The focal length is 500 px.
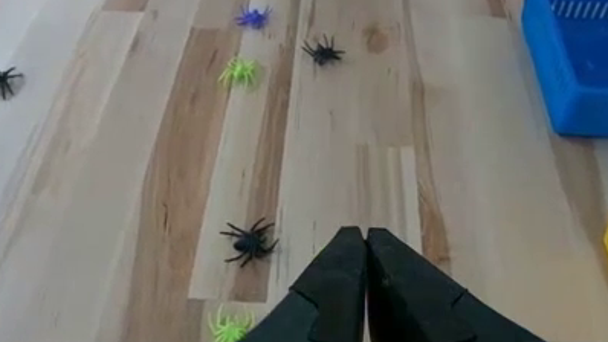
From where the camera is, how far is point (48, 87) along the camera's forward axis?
1.235 feet

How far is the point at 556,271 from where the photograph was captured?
0.280 meters

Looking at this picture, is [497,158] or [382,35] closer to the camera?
[497,158]

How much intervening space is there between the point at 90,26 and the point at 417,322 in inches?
16.78

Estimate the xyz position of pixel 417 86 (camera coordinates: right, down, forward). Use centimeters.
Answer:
(8.6, -6.4, 37.0)

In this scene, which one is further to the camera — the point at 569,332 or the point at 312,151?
the point at 312,151

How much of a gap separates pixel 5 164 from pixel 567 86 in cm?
36.9

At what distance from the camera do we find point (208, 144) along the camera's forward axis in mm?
341

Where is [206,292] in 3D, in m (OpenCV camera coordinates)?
(-0.054, 0.068, 0.280)

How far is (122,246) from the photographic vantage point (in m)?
0.298

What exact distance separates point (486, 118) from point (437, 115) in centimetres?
3.5

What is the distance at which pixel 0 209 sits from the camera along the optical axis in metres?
0.315

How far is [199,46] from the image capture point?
400 mm

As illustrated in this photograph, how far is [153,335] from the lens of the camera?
26.7cm

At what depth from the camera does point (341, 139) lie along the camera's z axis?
0.340 meters

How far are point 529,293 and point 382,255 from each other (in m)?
0.224

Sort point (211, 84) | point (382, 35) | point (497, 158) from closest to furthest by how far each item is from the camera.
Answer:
1. point (497, 158)
2. point (211, 84)
3. point (382, 35)

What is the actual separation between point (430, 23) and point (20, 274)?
34.8cm

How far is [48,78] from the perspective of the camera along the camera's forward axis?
0.382 metres

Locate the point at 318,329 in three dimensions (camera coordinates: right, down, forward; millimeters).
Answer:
(2, 20, 63)

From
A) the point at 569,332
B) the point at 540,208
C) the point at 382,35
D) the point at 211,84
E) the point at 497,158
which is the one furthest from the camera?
the point at 382,35

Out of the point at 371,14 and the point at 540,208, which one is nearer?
the point at 540,208

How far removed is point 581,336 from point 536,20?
0.224 m
